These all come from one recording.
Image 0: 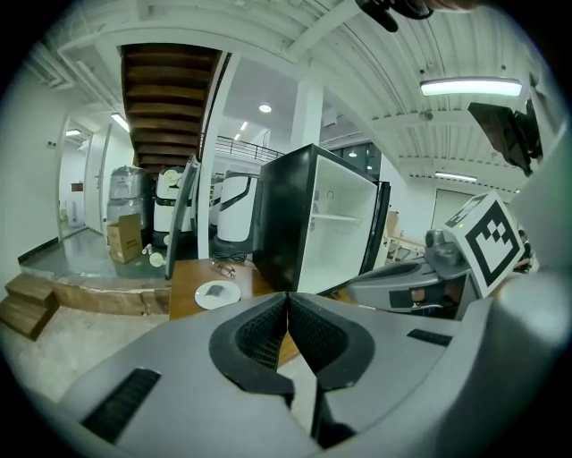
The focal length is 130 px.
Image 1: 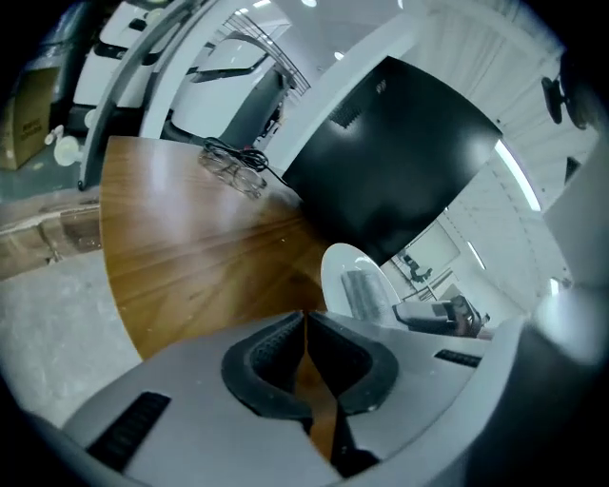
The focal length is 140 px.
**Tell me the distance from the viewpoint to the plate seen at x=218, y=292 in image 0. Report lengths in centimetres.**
51.6 cm

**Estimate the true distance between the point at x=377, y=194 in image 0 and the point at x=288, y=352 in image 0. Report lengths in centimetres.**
83.1 cm

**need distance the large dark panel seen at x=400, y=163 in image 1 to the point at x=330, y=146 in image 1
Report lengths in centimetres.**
19.4 cm

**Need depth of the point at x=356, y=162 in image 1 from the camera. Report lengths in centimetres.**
34.2 cm

